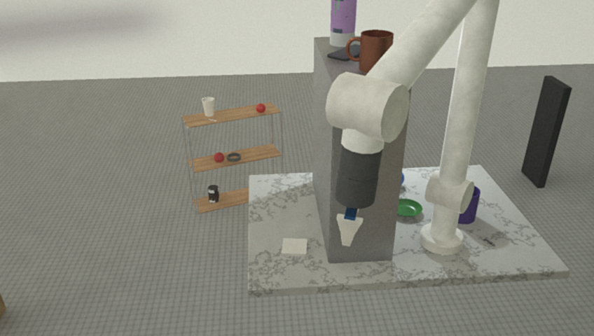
What's the distance from my viewpoint to the bowl at (408, 208)? (in meters) Reply in plain English.
Answer: Somewhere near 1.7m.
Which is at less depth: the tile at (294, 247) or the mug at (370, 47)? Reply in plain English.
Answer: The mug sits closer.
What's the range from the camera to the phone at (342, 53)? (in meters) Reply in plain English.
Answer: It's about 1.4m away.
